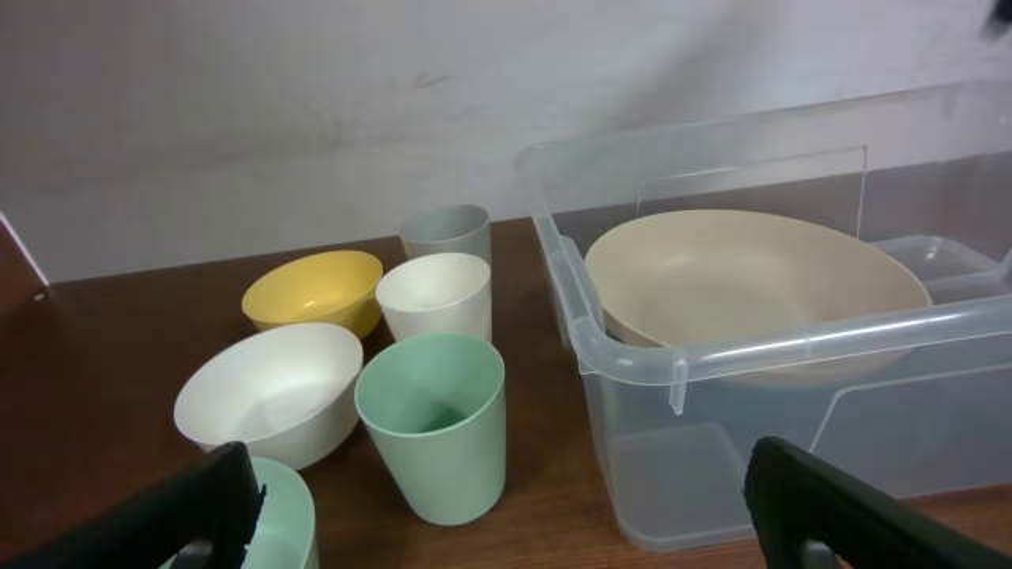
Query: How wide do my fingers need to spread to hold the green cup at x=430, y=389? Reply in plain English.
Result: 6.3 cm
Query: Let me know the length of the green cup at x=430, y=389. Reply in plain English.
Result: 9.7 cm or so.
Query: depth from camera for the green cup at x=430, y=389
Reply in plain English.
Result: It's about 29.5 cm away.
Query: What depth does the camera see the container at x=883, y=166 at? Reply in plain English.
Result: Roughly 42.1 cm.
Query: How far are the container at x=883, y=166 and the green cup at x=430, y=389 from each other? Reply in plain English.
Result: Just about 40.9 cm.
